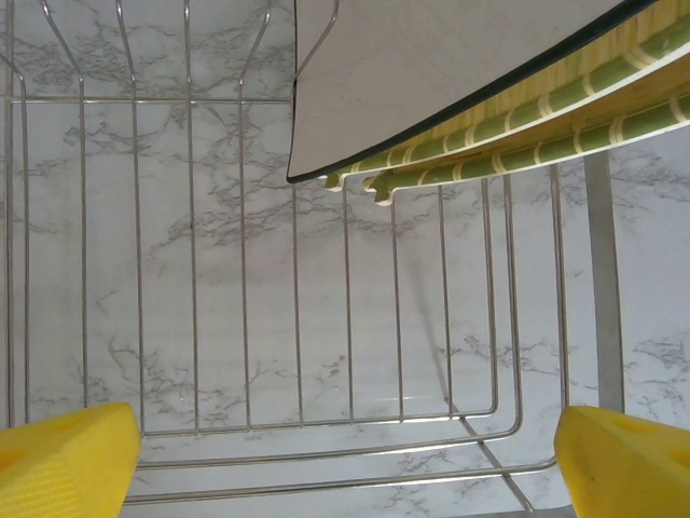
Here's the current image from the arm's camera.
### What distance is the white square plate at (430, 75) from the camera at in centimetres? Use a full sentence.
In camera coordinates, the white square plate at (430, 75) has a depth of 15.7 cm.

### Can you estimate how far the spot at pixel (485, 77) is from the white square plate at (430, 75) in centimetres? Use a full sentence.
The real-world distance between the white square plate at (430, 75) and the spot at pixel (485, 77) is approximately 3.0 cm.

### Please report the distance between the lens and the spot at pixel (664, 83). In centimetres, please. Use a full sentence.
The spot at pixel (664, 83) lies at roughly 13.7 cm from the camera.

